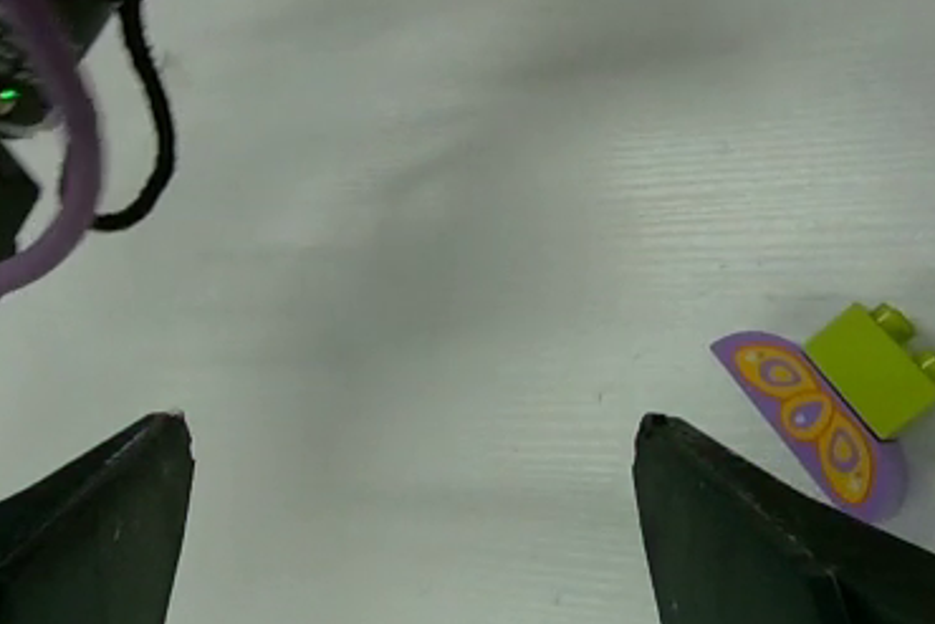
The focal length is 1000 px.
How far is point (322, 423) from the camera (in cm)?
39.7
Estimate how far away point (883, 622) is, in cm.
7.2
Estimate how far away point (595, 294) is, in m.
0.336
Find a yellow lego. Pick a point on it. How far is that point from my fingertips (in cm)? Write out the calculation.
Where the fingertips would meet: at (408, 436), depth: about 14.9 cm
Yellow lego: at (890, 382), depth: about 25.3 cm
Ahead = object depth - fingertip depth = 25.3 - 14.9 = 10.4 cm
Right of the fingertips: about 12.3 cm
Down from the fingertips: about 0.1 cm
Distance = sqrt(ahead^2 + right^2 + down^2) = sqrt(10.4^2 + 12.3^2 + 0.1^2) = 16.1 cm
